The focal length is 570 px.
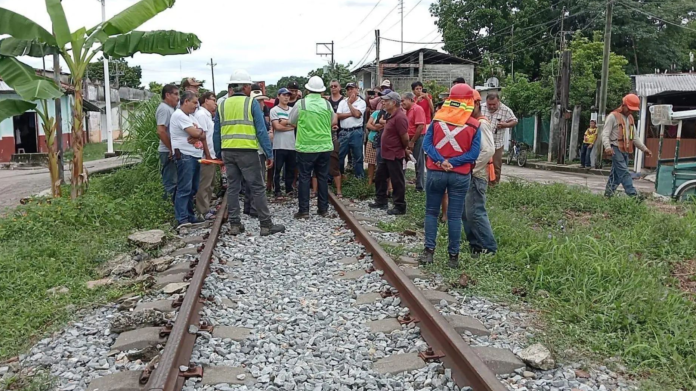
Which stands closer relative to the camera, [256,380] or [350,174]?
[256,380]

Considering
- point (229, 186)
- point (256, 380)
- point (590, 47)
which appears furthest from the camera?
point (590, 47)

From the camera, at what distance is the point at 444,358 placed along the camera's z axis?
12.2ft

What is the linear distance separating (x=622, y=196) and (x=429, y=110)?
3.58 m

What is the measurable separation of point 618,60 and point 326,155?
23.3 meters

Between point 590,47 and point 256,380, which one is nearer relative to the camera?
point 256,380

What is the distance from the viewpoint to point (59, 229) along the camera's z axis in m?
7.41

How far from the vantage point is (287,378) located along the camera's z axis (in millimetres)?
3572

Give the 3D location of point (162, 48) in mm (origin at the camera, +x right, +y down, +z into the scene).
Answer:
(-2980, -2362, 9164)

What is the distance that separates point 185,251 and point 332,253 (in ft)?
5.58

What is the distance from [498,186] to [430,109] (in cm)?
200

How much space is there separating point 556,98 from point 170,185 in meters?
19.2

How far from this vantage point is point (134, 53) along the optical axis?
9.24m

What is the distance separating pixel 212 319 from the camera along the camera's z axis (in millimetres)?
4518

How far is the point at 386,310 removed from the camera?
15.6 ft

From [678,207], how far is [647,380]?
6.43m

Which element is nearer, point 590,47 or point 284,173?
point 284,173

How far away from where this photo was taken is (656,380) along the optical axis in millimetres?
3551

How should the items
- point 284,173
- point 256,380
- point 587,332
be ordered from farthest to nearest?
point 284,173 > point 587,332 > point 256,380

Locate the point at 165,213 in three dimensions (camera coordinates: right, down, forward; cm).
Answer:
(-279, 27, 872)

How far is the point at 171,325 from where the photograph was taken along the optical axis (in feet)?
13.6

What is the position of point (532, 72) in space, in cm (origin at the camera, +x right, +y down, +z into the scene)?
(1333, -888, 4125)

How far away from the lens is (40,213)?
784cm
